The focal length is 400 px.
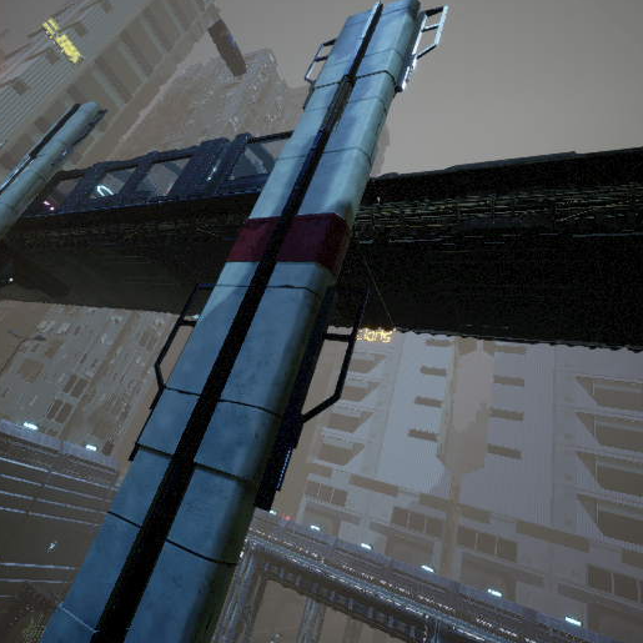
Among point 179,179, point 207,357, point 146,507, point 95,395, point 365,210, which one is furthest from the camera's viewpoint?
point 95,395

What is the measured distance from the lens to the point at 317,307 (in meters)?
6.44

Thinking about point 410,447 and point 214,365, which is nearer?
point 214,365

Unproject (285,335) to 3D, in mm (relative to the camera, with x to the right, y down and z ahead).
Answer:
(-559, 193, 6005)

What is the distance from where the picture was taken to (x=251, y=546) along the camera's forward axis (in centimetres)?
3142

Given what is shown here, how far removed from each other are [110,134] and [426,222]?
57.7 meters

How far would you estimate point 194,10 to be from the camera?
59.0 metres

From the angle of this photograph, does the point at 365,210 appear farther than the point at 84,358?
No

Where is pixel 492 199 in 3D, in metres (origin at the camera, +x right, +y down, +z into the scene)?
(3.21, -2.33, 7.58)

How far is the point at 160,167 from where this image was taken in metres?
55.4

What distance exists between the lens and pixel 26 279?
15.8 metres

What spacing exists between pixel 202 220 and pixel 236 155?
255cm

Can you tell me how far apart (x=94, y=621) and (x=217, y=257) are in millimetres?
8603

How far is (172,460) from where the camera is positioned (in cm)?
568

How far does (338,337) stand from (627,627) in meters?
68.2

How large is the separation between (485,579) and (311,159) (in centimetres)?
6733

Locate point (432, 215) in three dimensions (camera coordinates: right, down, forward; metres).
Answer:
(2.26, -2.20, 8.22)

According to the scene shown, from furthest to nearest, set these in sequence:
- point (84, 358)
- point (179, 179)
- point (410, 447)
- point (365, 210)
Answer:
point (410, 447)
point (84, 358)
point (179, 179)
point (365, 210)

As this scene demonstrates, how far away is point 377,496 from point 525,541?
70.4 feet

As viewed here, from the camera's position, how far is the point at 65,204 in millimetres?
14781

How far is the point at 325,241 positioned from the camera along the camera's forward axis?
22.2 ft

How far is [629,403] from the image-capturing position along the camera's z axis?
62994 millimetres

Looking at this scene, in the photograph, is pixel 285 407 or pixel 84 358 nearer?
pixel 285 407
